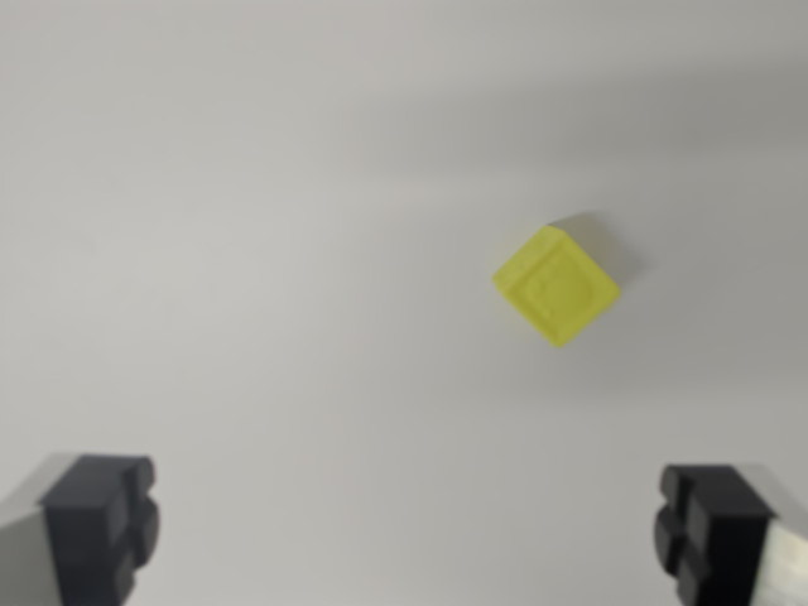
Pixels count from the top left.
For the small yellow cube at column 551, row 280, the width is 6.7 cm.
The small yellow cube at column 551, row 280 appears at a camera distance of 40.1 cm.
